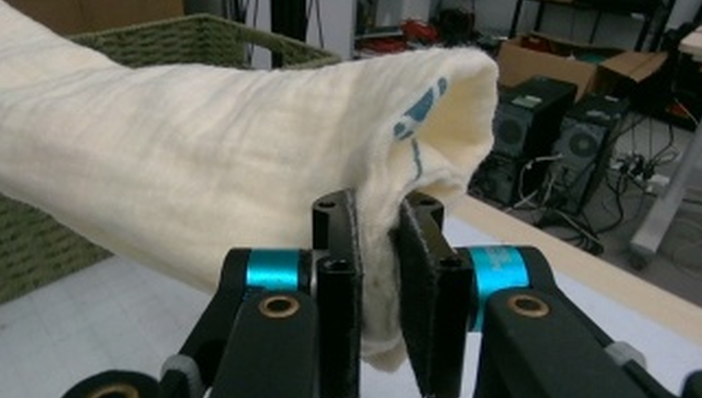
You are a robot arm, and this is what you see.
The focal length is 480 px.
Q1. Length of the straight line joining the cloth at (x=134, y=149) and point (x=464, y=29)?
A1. 3.310 m.

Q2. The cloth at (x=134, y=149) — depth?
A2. 0.150 m.

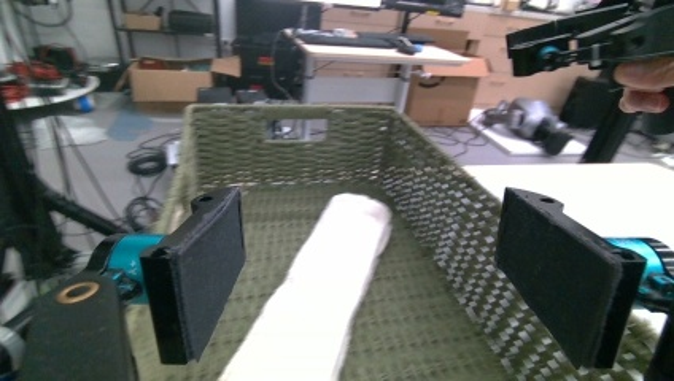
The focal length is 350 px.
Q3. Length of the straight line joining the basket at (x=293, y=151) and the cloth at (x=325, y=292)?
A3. 0.213 m.

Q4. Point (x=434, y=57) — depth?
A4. 1.635 m.

